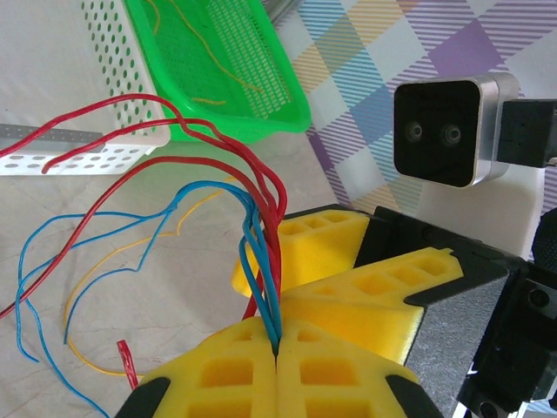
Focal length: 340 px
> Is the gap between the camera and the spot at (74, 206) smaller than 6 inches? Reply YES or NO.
NO
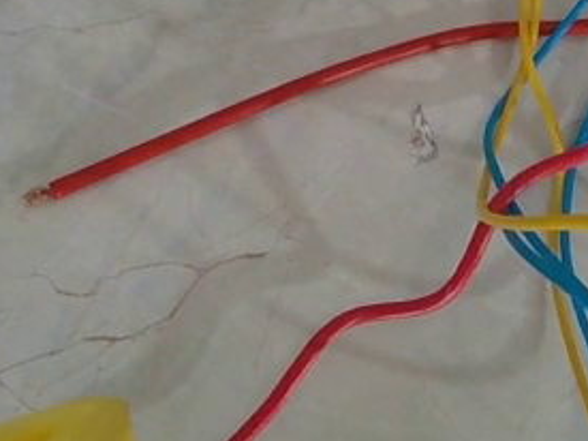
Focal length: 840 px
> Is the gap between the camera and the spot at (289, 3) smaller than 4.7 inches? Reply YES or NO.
NO
